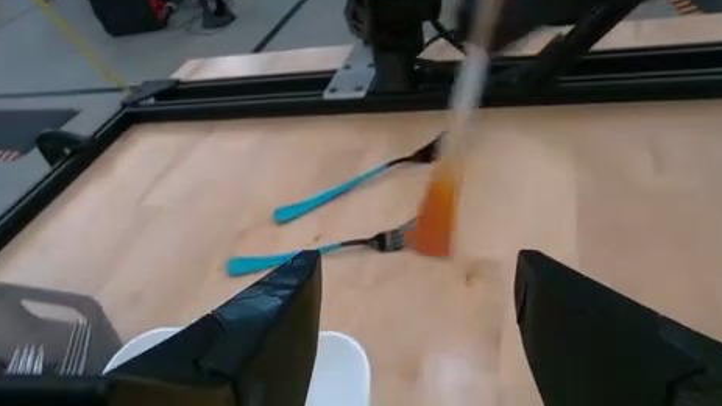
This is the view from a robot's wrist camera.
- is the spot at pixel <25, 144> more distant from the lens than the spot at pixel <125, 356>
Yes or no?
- Yes
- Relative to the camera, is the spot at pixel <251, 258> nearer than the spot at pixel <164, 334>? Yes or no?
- No
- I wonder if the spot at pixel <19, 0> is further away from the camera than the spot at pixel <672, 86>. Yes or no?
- Yes
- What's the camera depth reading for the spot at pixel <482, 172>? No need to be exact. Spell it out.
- Forty-three centimetres
